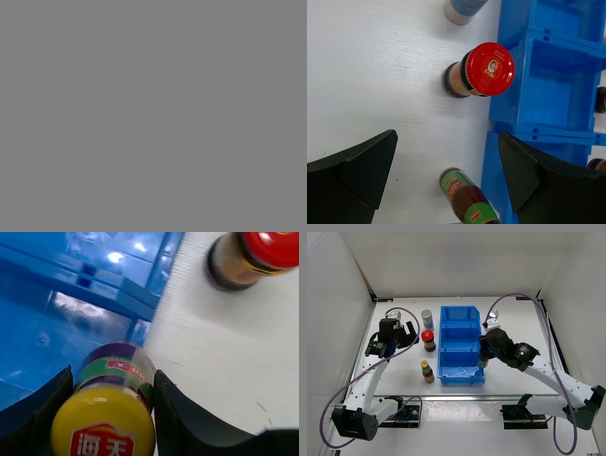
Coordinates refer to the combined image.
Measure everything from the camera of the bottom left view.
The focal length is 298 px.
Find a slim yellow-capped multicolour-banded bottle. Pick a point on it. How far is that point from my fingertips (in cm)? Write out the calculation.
Where the fingertips would meet: pixel (113, 377), depth ≈ 14.9 cm
Slim yellow-capped multicolour-banded bottle: pixel (104, 419), depth ≈ 9.0 cm
Forward = object depth − fingertip depth = 9.0 − 14.9 = -5.9 cm
Right of the fingertips ≈ 0.0 cm
Down from the fingertips ≈ 0.6 cm
Distance = √(forward² + right² + down²) = √((-5.9)² + 0.0² + 0.6²) = 5.9 cm
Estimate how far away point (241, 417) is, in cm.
35.5
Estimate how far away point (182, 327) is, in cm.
35.5
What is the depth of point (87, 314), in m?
0.355
